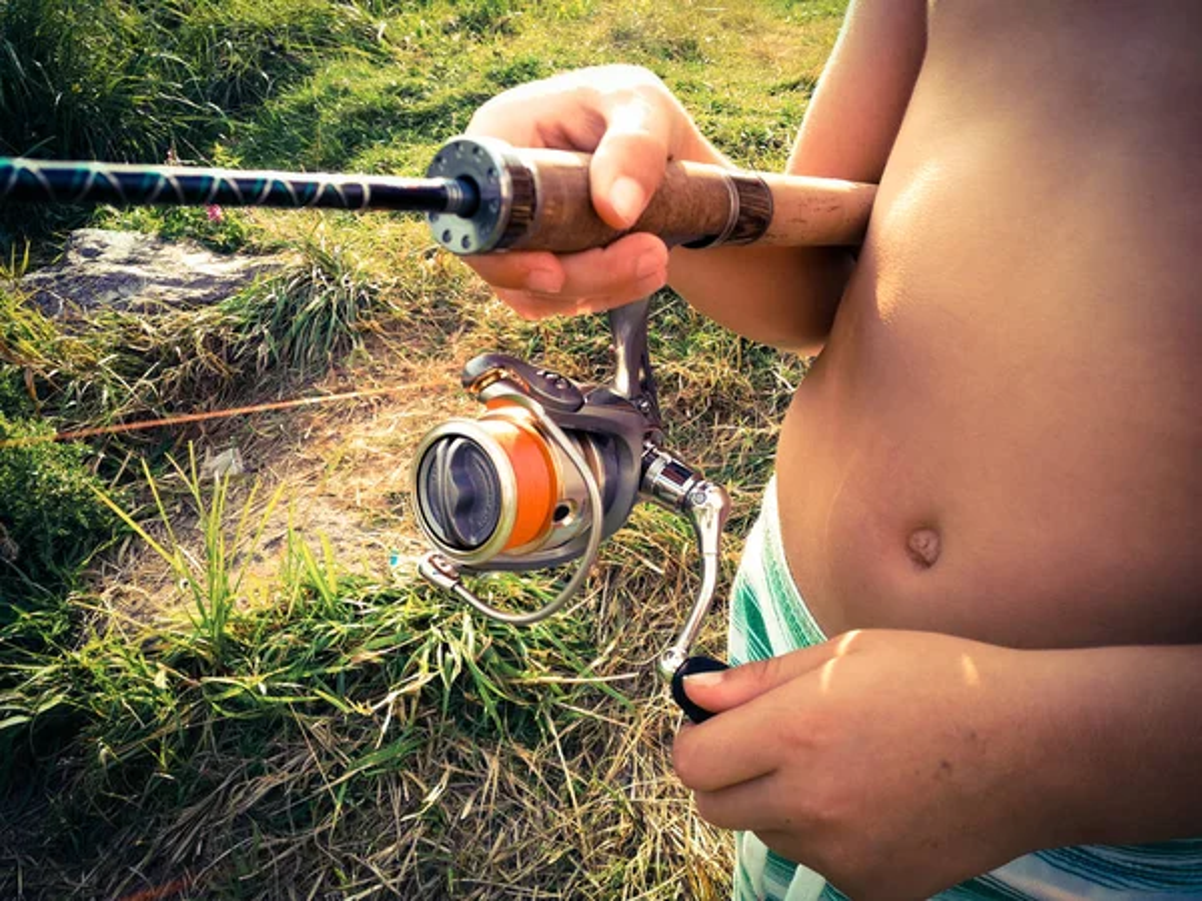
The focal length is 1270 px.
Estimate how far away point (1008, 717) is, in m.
0.318
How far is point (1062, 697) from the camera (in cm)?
31.7
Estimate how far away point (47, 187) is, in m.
0.270
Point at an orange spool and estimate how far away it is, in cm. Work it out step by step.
Location: (525, 469)
Opposite edges: (503, 399), (539, 537)
Size in the image = sqrt((539 - 503)**2 + (537 - 399)**2) = 143 px
True size ~ 4.3 cm
Depth = focal length * true size / size in the image = 1270 * 4.3 / 143 = 38.2 cm
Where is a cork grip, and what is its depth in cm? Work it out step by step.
Location: (684, 205)
Opposite edges: (515, 201), (868, 213)
Size in the image = sqrt((868 - 515)**2 + (213 - 201)**2) = 353 px
True size ~ 10.7 cm
Depth = focal length * true size / size in the image = 1270 * 10.7 / 353 = 38.5 cm
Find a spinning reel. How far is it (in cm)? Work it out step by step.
Location: (557, 477)
Opposite edges: (413, 481), (718, 485)
Size in the image = sqrt((718 - 413)**2 + (485 - 481)**2) = 305 px
True size ~ 9.6 cm
Depth = focal length * true size / size in the image = 1270 * 9.6 / 305 = 40.0 cm
